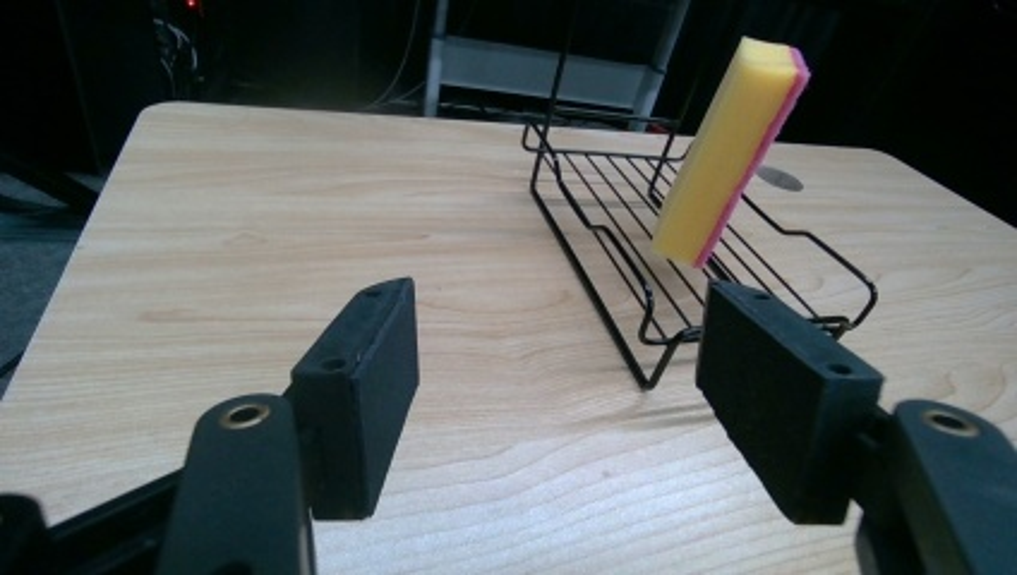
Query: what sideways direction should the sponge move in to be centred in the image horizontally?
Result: left
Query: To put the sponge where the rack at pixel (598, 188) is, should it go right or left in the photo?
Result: left
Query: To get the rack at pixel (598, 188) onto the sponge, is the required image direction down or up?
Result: up
